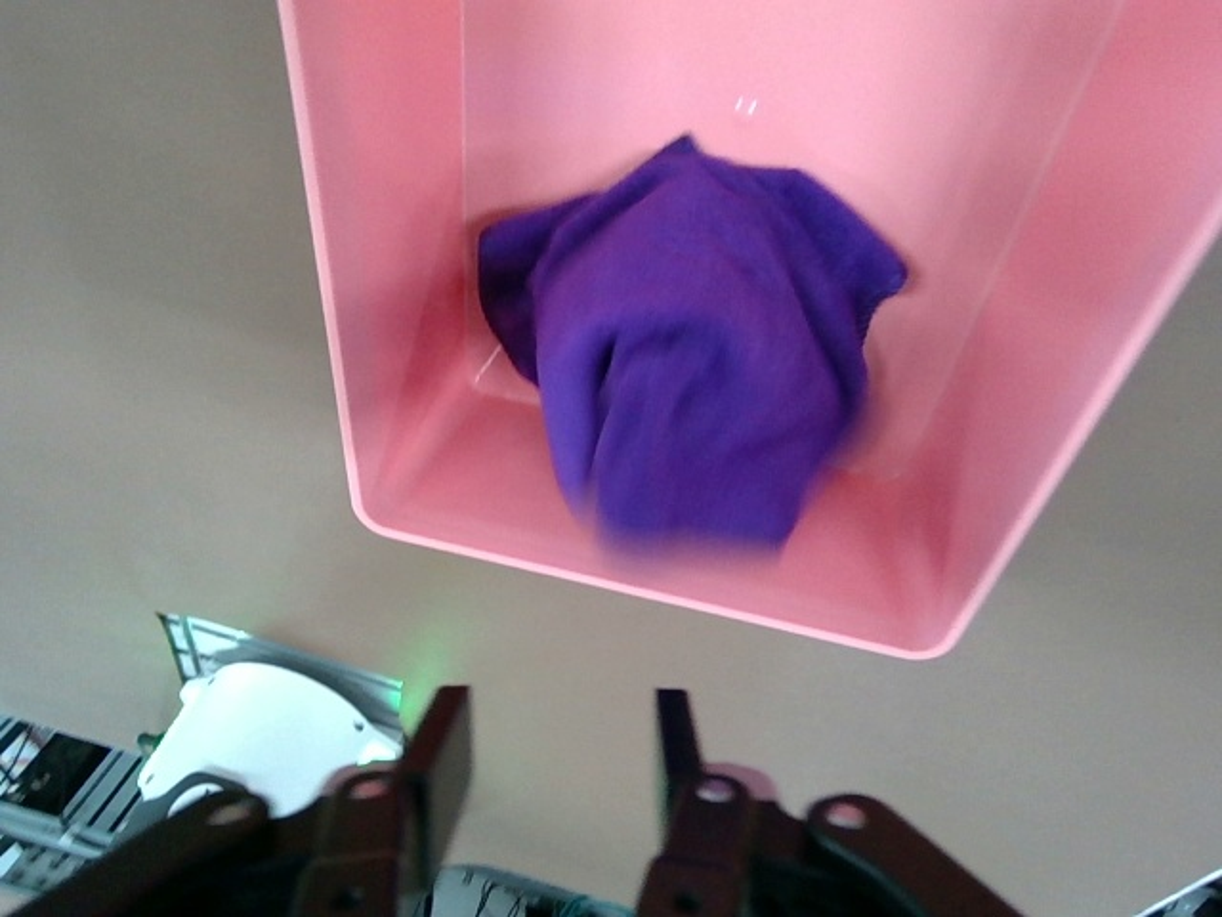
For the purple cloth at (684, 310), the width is 15 centimeters.
